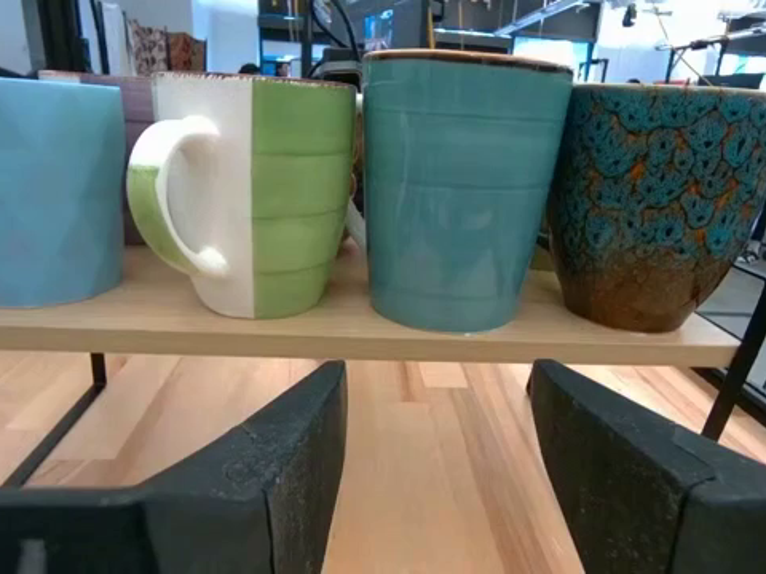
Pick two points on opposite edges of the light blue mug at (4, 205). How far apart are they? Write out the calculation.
Actual size ≈ 9.8 cm
Opposite edges: (3, 307), (7, 80)
Size in pixels = √((7 - 3)² + (307 - 80)²) = 227 px
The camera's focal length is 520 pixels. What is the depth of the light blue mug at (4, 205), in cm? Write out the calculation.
Distance from the camera = focal length × actual size / size in pixels = 520 × 9.8 / 227 = 22.4 cm
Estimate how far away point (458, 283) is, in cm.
23.5
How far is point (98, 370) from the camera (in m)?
0.449
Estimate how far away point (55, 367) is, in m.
0.452
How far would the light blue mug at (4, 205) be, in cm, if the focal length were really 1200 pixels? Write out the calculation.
Distance from the camera = focal length × actual size / size in pixels = 1200 × 9.8 / 227 = 51.8 cm
